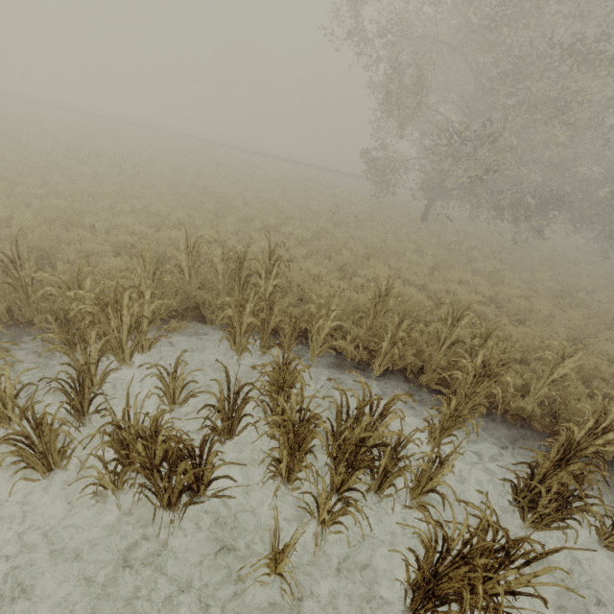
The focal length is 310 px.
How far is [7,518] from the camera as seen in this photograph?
138 inches

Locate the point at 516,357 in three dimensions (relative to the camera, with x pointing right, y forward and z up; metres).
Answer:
(5.00, 7.32, -1.20)

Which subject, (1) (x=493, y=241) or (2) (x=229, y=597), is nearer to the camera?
(2) (x=229, y=597)

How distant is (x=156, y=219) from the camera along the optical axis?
1004 cm

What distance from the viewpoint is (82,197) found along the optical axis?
10.5 metres

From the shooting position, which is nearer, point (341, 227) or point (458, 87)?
point (341, 227)

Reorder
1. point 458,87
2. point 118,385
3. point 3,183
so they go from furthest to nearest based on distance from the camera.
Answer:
point 458,87 → point 3,183 → point 118,385

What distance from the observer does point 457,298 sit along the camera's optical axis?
995 cm

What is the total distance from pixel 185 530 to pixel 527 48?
18.2 m

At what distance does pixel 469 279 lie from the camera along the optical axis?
12.0 meters

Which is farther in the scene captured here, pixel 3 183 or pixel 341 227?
pixel 341 227

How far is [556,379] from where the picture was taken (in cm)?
583

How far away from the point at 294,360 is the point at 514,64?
14.9 m

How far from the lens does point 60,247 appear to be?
7656mm

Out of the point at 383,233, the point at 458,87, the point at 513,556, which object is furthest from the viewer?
the point at 458,87

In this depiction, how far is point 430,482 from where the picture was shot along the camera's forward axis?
156 inches

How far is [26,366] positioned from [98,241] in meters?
4.51

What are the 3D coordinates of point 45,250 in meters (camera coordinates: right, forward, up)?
(-5.95, 6.99, 1.28)

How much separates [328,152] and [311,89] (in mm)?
17031

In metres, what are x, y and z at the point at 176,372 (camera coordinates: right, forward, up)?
(-1.85, 4.35, -0.93)

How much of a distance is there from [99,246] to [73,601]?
704 cm
